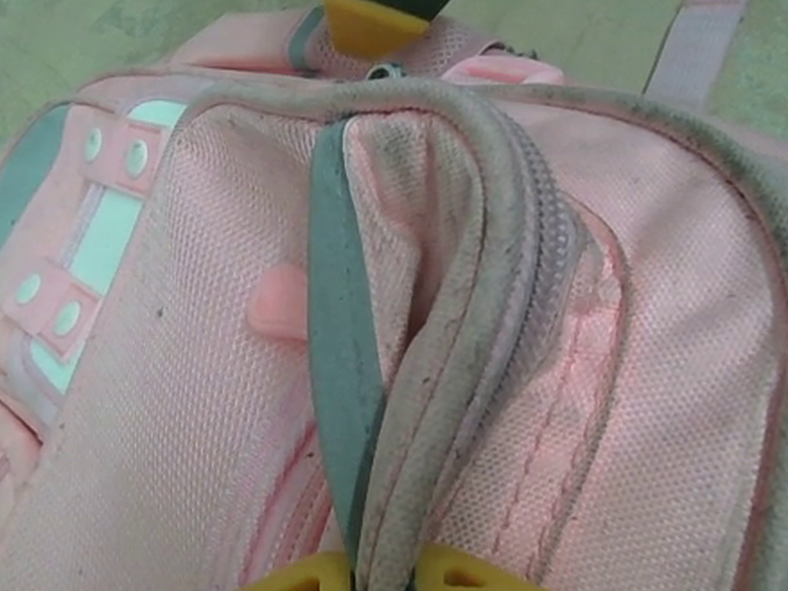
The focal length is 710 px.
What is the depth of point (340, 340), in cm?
10.1
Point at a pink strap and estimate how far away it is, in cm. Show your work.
Pixel: (697, 42)
Edges: (668, 30), (726, 54)
Span in pixels = √((726 - 668)² + (54 - 30)²) = 63 px
Physical span ≈ 2.8 cm
Depth = focal length × physical span / span in pixels = 710 × 2.8 / 63 = 31.6 cm
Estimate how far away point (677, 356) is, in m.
0.10
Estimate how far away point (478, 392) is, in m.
0.08
